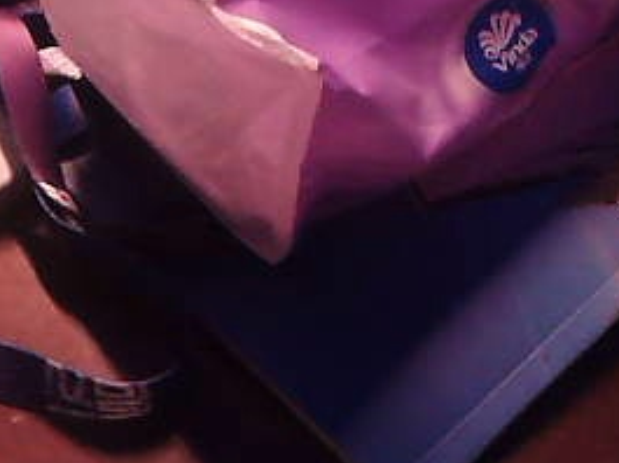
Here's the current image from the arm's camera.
- Which is further into the scene, the spot at pixel (178, 204) or the spot at pixel (218, 57)?
a. the spot at pixel (178, 204) b. the spot at pixel (218, 57)
- a
- If I'm looking through this camera, how far away is the spot at pixel (152, 78)?
a. 10 inches b. 15 inches c. 25 inches
- a
- Looking at this photo, what's the depth of the spot at pixel (145, 199)?
a. 11 inches b. 16 inches
- a
- the camera and the spot at pixel (234, 363) less than 7 inches apart?
a. No b. Yes
- a
- Is it more than 25 inches from the camera to the spot at pixel (29, 176)?
a. No b. Yes
- a
